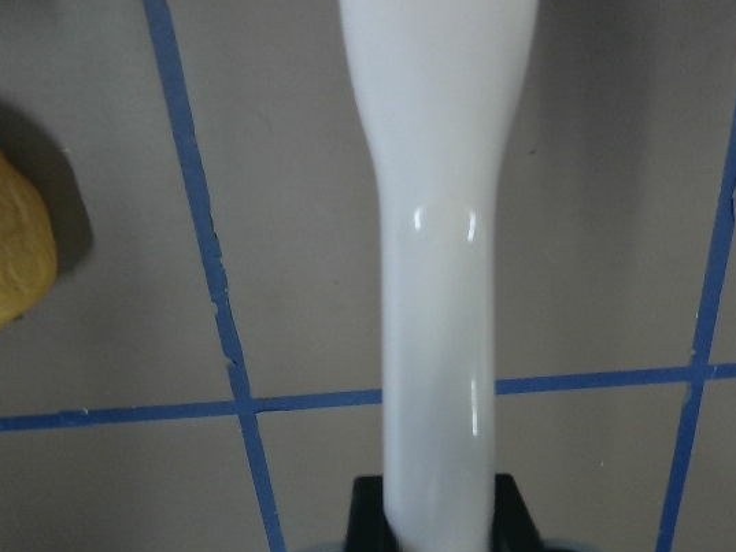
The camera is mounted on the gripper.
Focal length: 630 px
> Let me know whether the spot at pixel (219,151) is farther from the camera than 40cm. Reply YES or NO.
NO
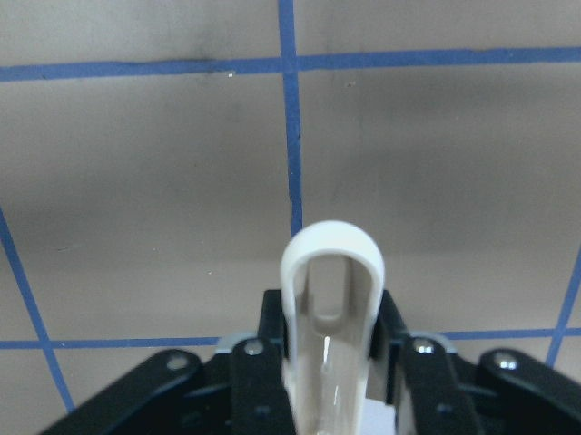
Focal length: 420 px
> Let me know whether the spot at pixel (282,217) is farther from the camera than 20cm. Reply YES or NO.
YES
